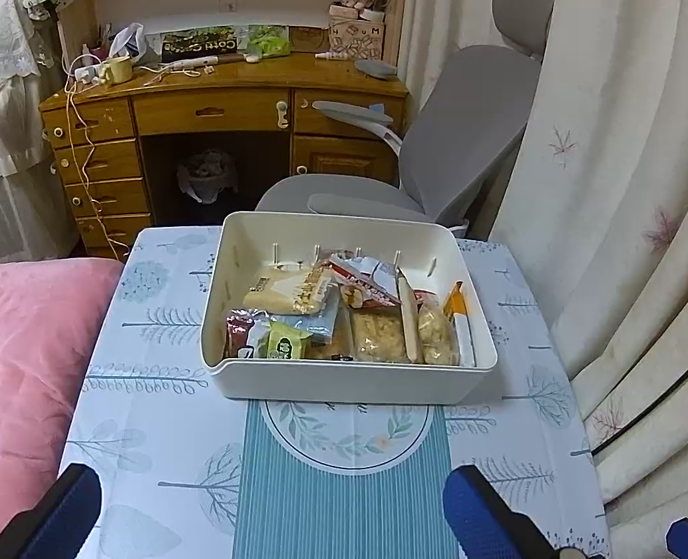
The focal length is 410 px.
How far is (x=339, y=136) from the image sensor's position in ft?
4.045

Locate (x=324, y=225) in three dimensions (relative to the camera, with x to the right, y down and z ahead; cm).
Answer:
(-2.6, -7.4, 56.7)

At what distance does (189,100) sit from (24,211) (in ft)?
2.352

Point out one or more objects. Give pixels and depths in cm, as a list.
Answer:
- white plastic bin (347, 378): 40.3 cm
- patterned cloth (337, 500): 36.8 cm
- wooden desk (223, 122): 115.9 cm
- grey office chair (457, 154): 81.4 cm

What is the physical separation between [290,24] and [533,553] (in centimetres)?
173.0

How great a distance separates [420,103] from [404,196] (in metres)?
0.286

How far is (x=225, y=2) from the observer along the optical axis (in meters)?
1.302

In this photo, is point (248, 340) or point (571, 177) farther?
point (571, 177)

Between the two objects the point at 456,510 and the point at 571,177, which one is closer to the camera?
the point at 456,510

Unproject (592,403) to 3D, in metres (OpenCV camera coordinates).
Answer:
(0.346, 0.146, 0.470)

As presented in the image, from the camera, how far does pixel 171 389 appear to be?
43.1 cm

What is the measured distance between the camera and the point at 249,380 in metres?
0.398

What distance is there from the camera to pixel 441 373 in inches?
15.93

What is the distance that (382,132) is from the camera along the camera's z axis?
1143mm

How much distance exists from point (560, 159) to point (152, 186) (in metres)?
1.256

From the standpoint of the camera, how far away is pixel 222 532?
326mm

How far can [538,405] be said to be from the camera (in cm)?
48.9

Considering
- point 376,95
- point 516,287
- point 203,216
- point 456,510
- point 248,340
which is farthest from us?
point 203,216
